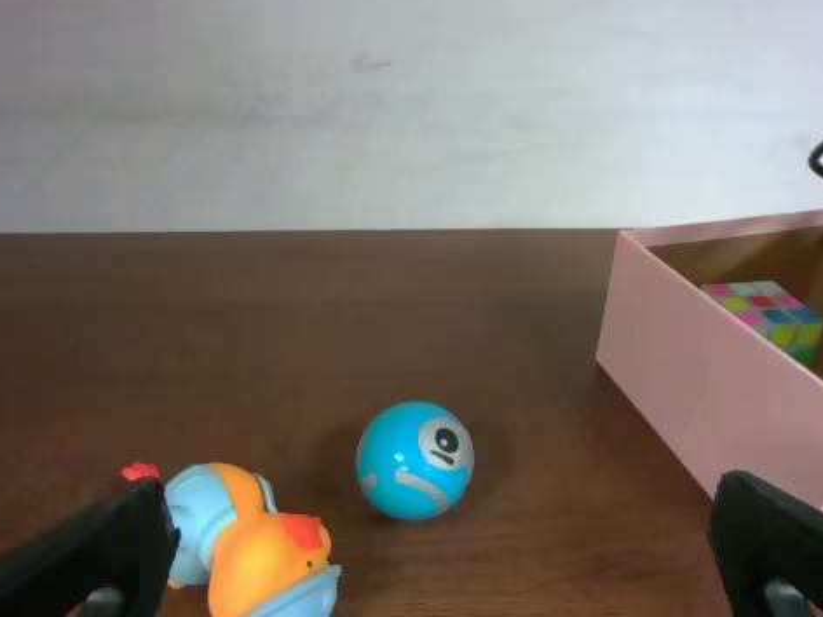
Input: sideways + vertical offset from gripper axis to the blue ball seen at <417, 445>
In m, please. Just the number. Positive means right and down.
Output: [-0.013, 0.101]
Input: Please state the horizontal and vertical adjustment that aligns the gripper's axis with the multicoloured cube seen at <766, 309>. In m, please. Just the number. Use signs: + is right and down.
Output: [0.207, 0.092]
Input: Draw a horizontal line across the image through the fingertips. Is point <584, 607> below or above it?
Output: below
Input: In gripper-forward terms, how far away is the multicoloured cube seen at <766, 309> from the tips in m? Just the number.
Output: 0.257
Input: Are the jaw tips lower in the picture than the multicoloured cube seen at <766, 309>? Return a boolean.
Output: true
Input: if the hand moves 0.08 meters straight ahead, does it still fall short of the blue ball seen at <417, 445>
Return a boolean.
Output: true
